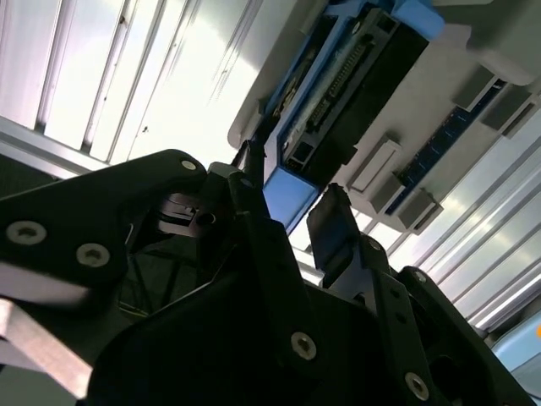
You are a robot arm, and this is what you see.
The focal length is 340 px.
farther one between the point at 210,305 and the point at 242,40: point at 242,40
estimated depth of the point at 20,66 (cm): 26
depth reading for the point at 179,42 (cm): 26
